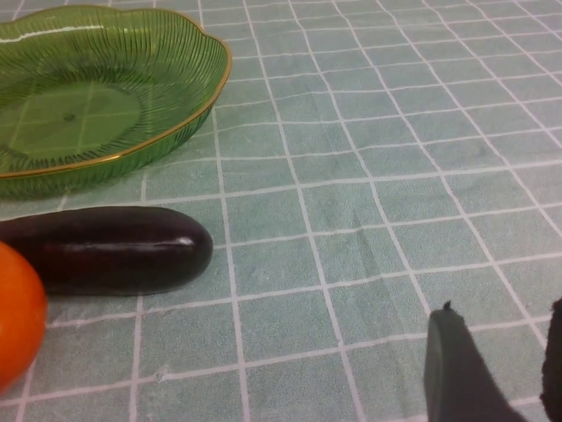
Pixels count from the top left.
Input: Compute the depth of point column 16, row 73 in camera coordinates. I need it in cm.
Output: 45.7cm.
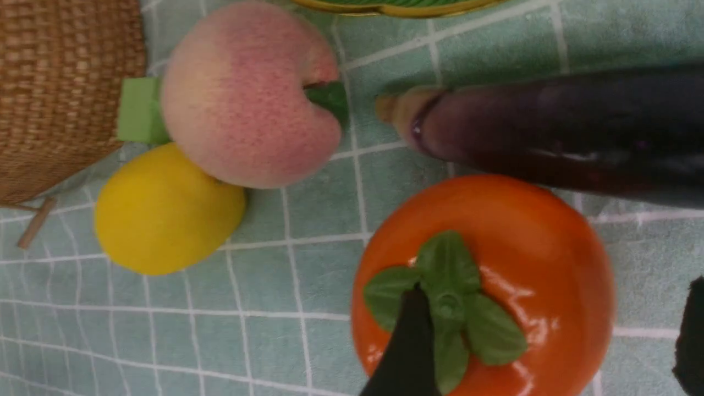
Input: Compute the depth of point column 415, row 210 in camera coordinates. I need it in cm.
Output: 15.6cm.
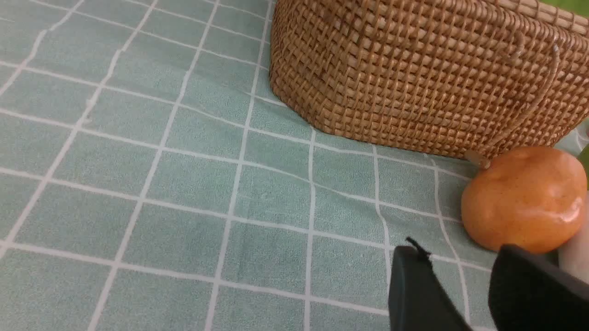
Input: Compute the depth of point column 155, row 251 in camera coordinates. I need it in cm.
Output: 20.6cm.
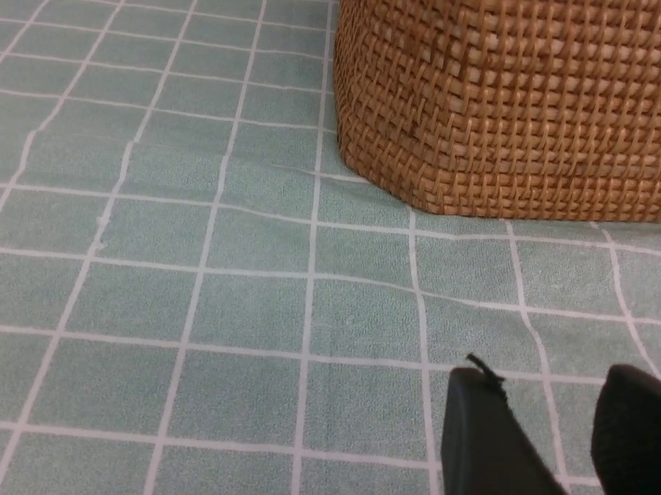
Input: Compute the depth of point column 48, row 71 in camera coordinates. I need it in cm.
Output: 36.4cm.
